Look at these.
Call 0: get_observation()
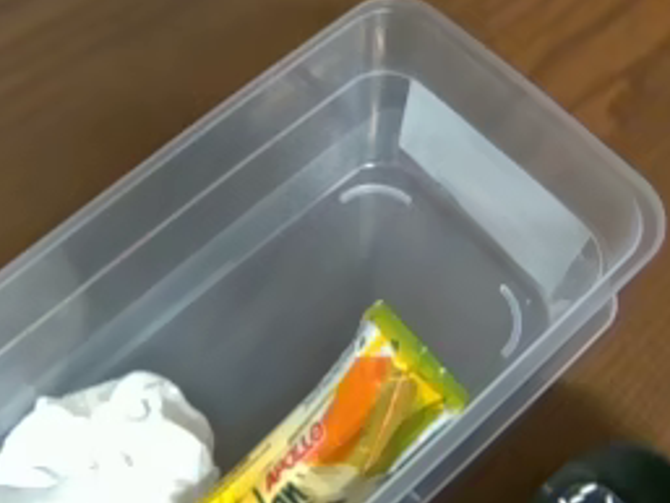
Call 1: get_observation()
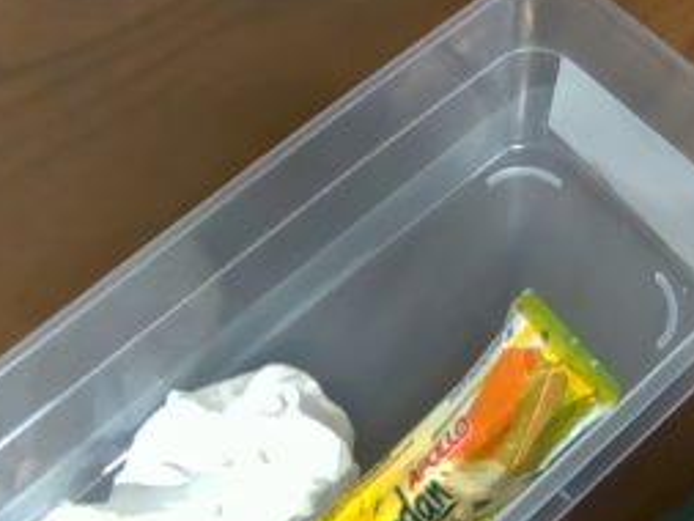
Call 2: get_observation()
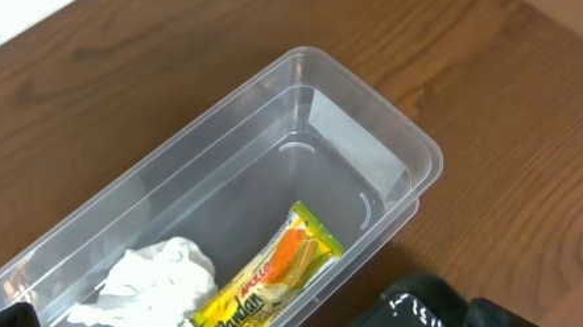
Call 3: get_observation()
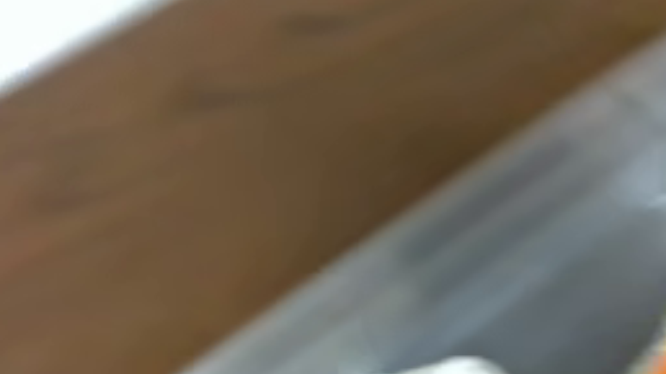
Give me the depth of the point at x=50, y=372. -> It's roughly 17.5 inches from the lens.
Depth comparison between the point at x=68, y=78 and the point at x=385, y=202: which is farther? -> The point at x=68, y=78.
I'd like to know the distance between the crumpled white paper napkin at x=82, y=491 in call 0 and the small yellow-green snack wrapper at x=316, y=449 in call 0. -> About 3.5 inches, straight-line.
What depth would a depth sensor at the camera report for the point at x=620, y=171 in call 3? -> I'd say 14.0 inches.
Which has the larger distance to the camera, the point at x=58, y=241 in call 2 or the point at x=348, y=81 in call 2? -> The point at x=348, y=81 in call 2 is more distant.
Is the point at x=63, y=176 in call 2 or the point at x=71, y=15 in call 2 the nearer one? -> Looks like the point at x=63, y=176 in call 2.
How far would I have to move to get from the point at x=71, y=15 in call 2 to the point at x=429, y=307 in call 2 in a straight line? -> About 18.2 inches.
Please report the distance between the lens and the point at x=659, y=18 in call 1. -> Close to 16.1 inches.
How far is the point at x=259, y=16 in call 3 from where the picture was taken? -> I'd estimate 20.8 inches.
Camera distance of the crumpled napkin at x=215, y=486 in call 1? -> 12.7 inches or so.
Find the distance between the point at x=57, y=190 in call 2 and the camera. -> I'd estimate 14.5 inches.
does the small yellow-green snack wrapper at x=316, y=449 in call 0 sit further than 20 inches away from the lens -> No
